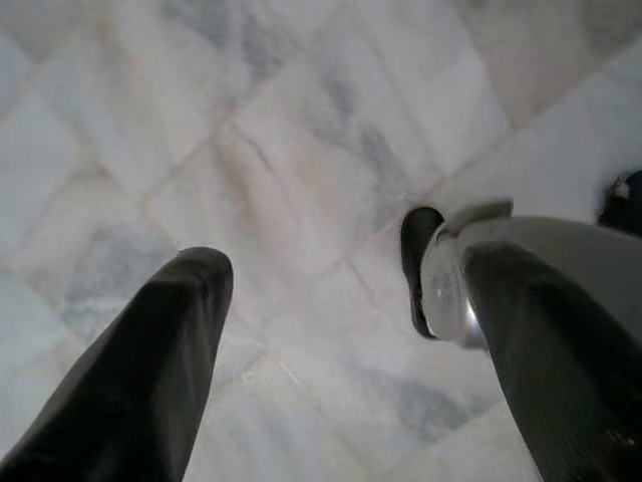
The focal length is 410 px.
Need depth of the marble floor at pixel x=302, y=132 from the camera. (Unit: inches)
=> I'd say 24.3 inches.
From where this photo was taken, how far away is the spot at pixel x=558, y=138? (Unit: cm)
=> Its depth is about 57.0 centimeters.
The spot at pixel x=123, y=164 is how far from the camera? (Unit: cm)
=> Approximately 66.0 centimeters.
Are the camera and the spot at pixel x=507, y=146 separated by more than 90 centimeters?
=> No
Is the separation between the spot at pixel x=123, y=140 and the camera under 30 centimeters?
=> No
